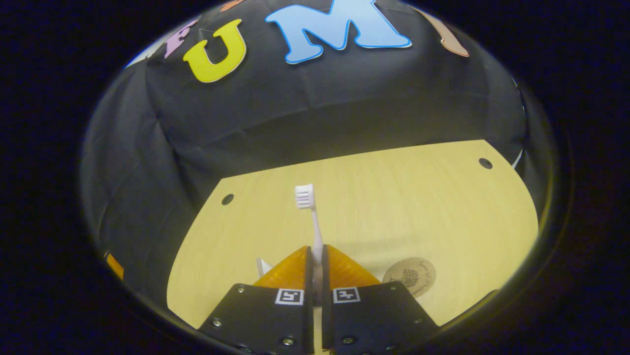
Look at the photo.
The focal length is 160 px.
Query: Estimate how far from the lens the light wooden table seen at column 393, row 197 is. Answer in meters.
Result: Approximately 0.337 meters.
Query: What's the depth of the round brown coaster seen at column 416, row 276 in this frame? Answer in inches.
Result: It's about 6.9 inches away.
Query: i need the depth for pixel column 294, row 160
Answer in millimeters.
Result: 605 millimeters, roughly.
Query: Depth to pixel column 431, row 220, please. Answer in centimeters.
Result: Looks like 25.1 centimeters.
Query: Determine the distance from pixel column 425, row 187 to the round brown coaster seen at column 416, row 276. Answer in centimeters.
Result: About 24.5 centimeters.
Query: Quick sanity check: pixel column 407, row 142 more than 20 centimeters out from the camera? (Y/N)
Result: Y.
